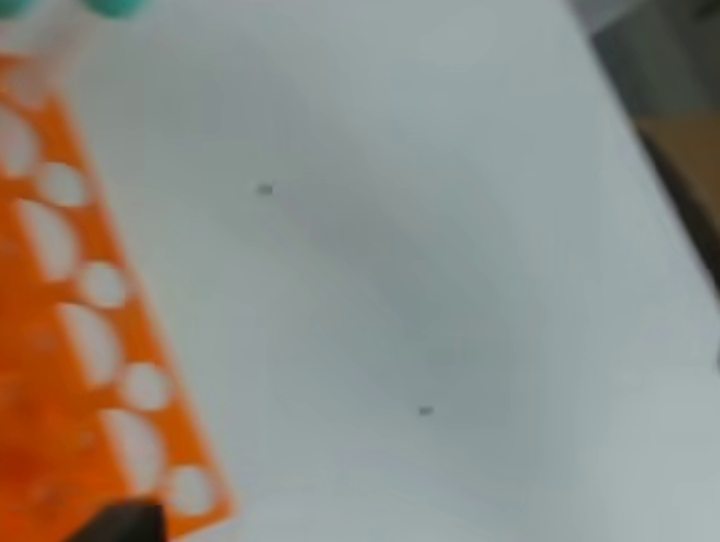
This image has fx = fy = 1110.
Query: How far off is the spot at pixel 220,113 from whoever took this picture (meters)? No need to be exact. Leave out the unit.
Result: 0.51
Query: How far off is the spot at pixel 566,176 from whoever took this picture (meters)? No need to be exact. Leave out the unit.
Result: 0.67
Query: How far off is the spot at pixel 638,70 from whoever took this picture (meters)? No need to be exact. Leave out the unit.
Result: 2.25
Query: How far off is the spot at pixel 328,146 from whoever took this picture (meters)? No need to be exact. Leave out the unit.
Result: 0.54
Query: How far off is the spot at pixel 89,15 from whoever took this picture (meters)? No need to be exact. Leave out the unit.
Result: 0.33
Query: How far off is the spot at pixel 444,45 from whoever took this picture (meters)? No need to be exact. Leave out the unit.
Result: 0.65
